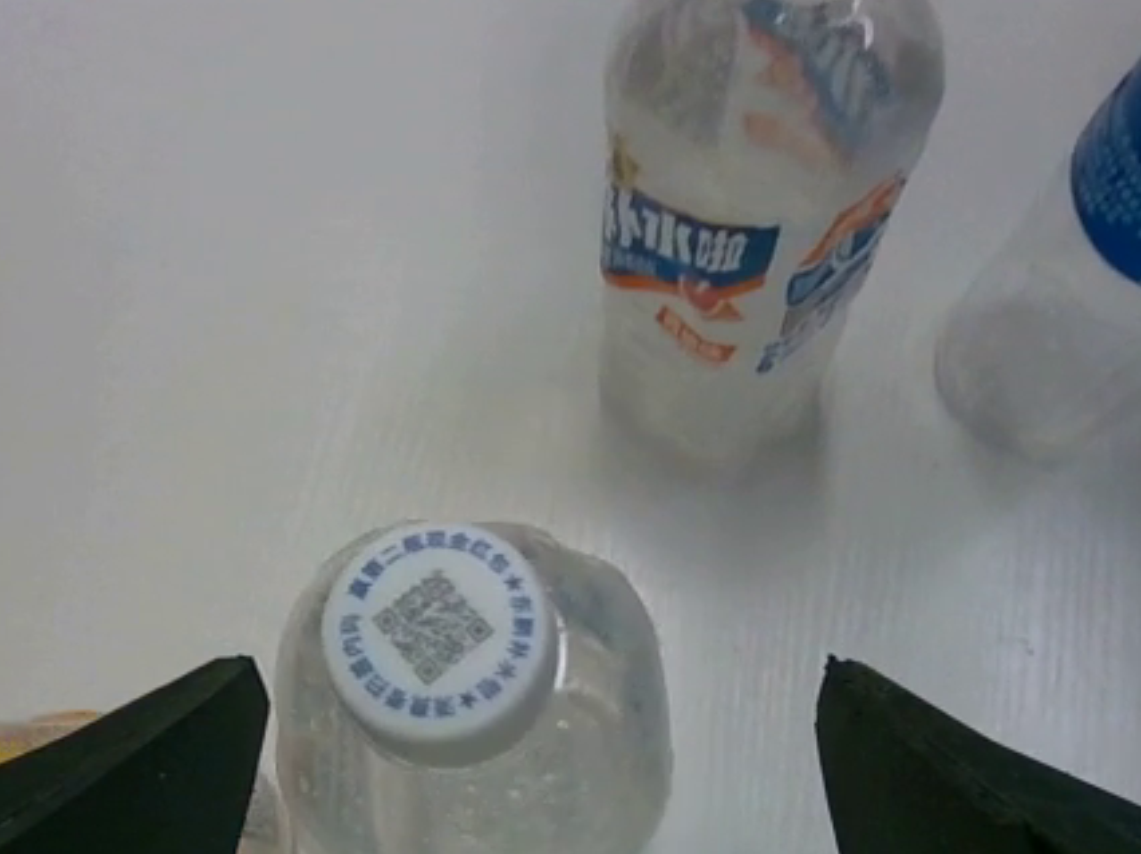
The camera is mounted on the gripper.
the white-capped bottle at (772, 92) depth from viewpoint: 19.9 cm
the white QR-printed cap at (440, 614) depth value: 13.0 cm
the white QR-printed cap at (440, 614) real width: 2.9 cm
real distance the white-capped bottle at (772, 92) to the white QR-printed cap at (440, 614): 13.0 cm
